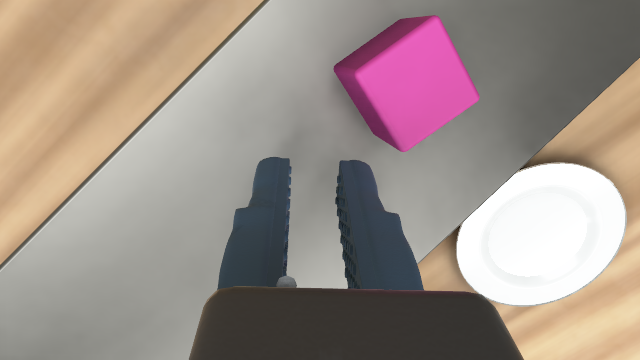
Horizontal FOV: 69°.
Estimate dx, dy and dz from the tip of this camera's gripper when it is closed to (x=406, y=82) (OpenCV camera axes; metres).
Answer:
(0.031, -0.032, -0.013)

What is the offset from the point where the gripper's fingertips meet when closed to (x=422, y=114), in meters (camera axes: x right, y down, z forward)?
(0.037, -0.022, -0.008)

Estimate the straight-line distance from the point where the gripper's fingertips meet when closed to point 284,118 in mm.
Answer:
32

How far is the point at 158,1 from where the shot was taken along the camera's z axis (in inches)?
11.57

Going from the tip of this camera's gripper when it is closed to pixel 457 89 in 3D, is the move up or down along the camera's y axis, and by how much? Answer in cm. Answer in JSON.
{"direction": "up", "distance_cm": 3.1}

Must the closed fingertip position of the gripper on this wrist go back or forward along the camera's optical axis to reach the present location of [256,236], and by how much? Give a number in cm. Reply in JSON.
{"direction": "back", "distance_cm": 5.3}

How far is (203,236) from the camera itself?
0.633ft

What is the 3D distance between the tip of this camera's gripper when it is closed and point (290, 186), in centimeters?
2.8

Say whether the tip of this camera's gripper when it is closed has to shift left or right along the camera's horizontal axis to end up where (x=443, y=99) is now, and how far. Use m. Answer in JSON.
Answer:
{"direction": "right", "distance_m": 0.044}

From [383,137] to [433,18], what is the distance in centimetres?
4.6

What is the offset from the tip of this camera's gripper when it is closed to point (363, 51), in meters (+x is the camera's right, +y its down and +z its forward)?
(0.018, -0.047, 0.002)

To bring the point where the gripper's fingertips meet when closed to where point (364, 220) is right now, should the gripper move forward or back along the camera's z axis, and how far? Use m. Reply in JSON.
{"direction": "back", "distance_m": 0.042}

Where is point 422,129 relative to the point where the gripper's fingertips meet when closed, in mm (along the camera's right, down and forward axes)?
(38, -17, -7)

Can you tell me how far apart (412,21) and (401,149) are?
0.147ft

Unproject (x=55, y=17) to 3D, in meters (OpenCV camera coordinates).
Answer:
(-0.167, -0.103, 0.296)

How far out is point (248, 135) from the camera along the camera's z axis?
18.5cm

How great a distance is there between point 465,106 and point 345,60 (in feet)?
0.155

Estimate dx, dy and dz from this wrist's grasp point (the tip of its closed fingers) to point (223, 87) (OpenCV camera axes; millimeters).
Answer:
(-34, -35, 9)

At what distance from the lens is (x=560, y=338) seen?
427 mm

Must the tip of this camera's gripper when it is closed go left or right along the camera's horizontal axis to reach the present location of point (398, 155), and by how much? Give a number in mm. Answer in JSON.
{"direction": "right", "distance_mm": 36}
